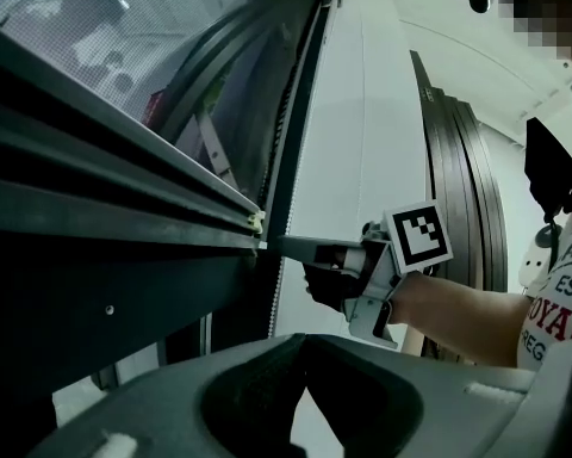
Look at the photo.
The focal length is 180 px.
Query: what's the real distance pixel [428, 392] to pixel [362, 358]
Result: ~3.4 cm.
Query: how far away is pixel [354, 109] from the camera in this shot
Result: ~32.8 cm.
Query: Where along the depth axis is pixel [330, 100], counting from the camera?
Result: ~34.0 cm.
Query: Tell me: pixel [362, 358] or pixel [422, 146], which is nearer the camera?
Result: Pixel [362, 358].
